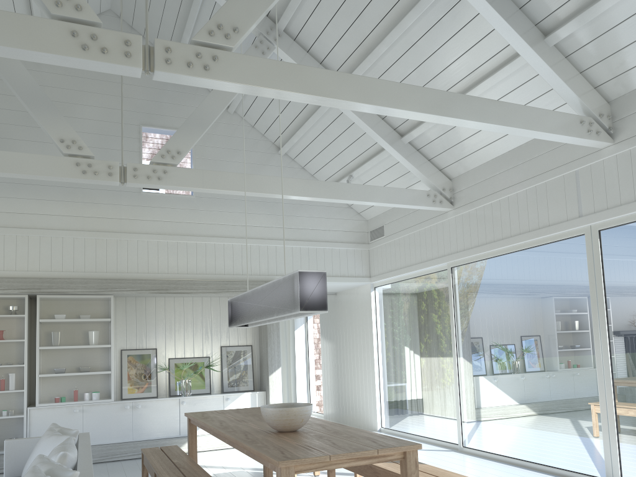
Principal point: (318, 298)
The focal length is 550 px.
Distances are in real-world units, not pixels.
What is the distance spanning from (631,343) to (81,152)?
538cm

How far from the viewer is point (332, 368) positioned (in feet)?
34.3

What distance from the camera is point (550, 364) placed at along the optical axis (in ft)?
18.4

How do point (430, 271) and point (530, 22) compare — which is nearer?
point (530, 22)

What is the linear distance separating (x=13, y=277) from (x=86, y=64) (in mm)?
4665

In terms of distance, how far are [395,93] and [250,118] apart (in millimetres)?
4782

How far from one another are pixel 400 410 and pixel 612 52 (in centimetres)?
546

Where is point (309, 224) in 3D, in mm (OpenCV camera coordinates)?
(-134, -1181, 8731)

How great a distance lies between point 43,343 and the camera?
7510 millimetres

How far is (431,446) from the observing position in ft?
24.1

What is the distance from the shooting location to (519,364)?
6013mm

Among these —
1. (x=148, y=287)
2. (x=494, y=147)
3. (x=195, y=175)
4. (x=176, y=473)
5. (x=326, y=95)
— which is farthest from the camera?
(x=148, y=287)

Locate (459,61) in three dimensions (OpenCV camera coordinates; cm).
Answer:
(140, -236, 544)

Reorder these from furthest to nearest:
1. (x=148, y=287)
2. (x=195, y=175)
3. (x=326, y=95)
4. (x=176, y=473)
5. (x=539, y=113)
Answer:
(x=148, y=287), (x=195, y=175), (x=539, y=113), (x=176, y=473), (x=326, y=95)

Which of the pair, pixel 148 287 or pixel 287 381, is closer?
pixel 148 287

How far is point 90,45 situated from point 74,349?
5377 mm

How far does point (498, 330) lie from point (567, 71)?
2.81 metres

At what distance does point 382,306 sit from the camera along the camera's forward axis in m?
8.86

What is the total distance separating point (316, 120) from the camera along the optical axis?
7.40m

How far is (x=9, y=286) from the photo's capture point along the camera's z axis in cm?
691

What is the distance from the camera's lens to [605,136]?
4873mm

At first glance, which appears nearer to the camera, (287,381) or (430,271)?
(430,271)

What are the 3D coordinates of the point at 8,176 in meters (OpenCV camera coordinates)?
(-2.90, -1.15, 5.12)
